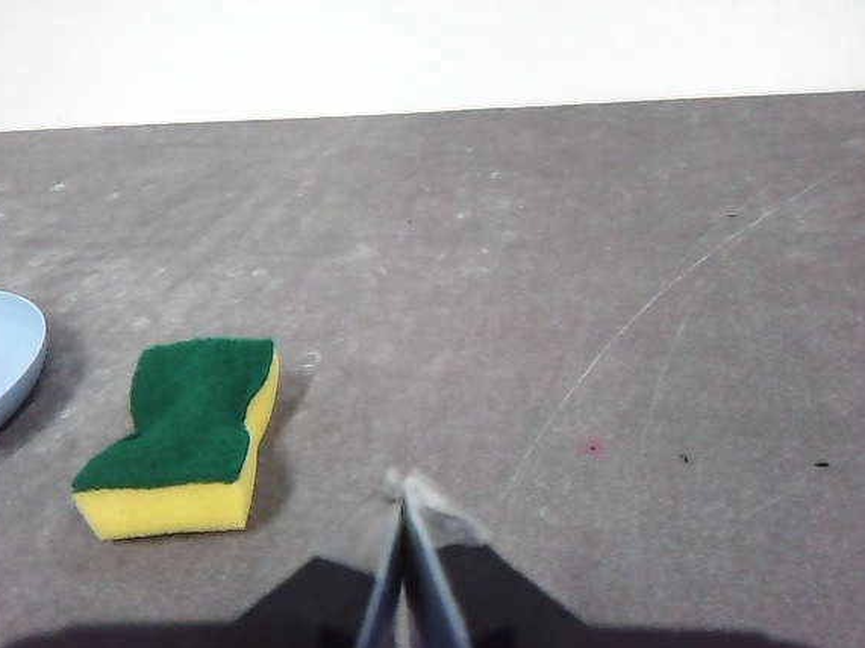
[request] With a barrier placed midway between the sponge and the faint pale scratch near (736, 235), which side of it in the image, right or left, would the arm reach to grab the faint pale scratch?
[reply] Right.
[request] If an ultrasonic sensor beside the lens pinged both, which echo would return first: the sponge or the faint pale scratch?
[reply] The sponge.
[request] If a scanner swept across the photo starting from its right edge, which would it reach first, the faint pale scratch or the sponge?
[reply] The faint pale scratch.
[request] Would the faint pale scratch need a longer hook than the sponge to pull it in to the camera?
[reply] Yes.
